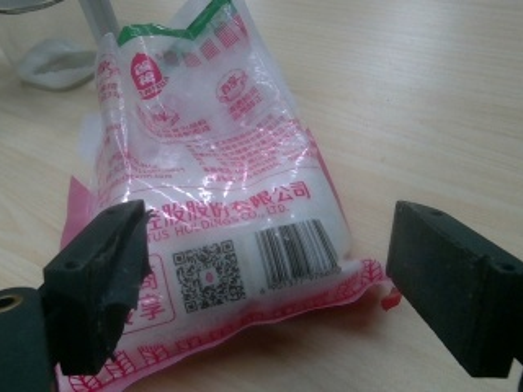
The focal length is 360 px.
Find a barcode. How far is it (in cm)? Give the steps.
Location: (296, 249)
Endpoints: (291, 225), (304, 279)
Size in the image = sqrt((304 - 291)^2 + (279 - 225)^2) = 56 px
Actual size ≈ 2.0 cm
Depth = focal length * actual size / size in the image = 360 * 2.0 / 56 = 12.9 cm
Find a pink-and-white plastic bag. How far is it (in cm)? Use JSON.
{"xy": [210, 152], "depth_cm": 16.2}
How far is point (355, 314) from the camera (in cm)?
15.6
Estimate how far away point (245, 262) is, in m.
0.12
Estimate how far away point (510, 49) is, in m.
0.29
